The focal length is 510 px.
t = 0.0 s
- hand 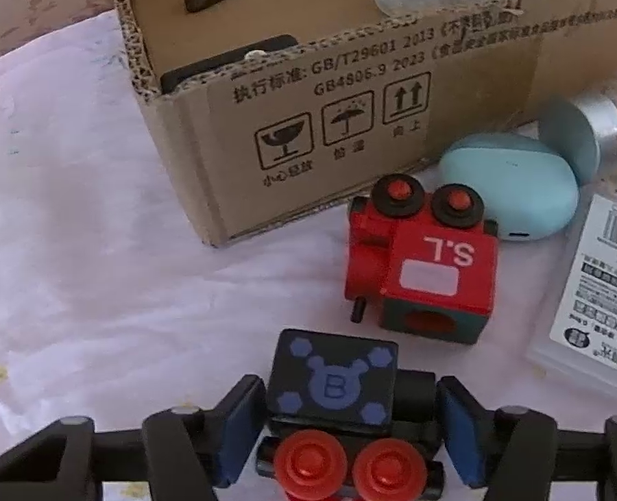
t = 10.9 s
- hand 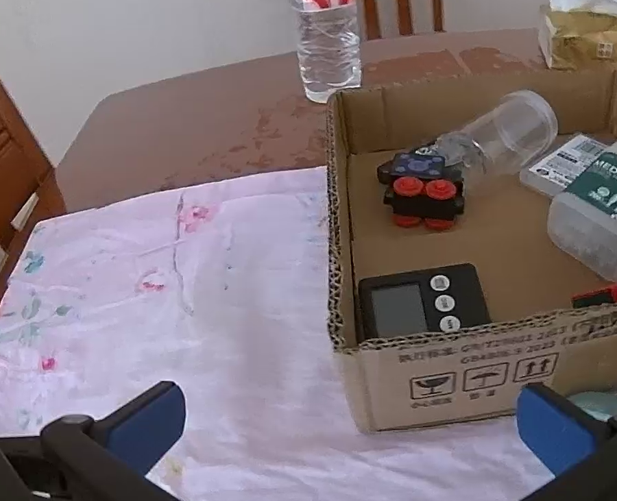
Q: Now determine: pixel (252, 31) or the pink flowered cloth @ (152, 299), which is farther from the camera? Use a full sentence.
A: Comparing the pink flowered cloth @ (152, 299) and pixel (252, 31), the more distant object is pixel (252, 31).
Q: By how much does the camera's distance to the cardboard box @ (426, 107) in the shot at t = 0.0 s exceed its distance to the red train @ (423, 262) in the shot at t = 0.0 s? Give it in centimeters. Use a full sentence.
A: With the red train @ (423, 262) in the shot at t = 0.0 s set to zero depth, the cardboard box @ (426, 107) in the shot at t = 0.0 s sits at 2.7 cm.
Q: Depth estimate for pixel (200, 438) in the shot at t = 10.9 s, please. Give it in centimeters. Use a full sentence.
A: In camera coordinates, pixel (200, 438) in the shot at t = 10.9 s has a depth of 25.8 cm.
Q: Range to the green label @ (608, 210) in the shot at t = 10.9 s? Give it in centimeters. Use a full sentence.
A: The depth of the green label @ (608, 210) in the shot at t = 10.9 s is 25.0 cm.
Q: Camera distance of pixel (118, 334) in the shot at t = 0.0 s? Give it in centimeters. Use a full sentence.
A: The estimated depth of pixel (118, 334) in the shot at t = 0.0 s from the camera is 17.7 cm.
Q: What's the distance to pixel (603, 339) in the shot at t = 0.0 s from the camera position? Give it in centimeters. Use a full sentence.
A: The distance from the camera to pixel (603, 339) in the shot at t = 0.0 s is 15.4 cm.
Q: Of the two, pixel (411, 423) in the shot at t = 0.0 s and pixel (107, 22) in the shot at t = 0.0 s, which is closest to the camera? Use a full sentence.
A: From the camera's viewpoint, the closer of pixel (411, 423) in the shot at t = 0.0 s and pixel (107, 22) in the shot at t = 0.0 s is pixel (411, 423) in the shot at t = 0.0 s.
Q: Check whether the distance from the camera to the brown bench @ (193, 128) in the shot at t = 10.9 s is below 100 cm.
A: yes
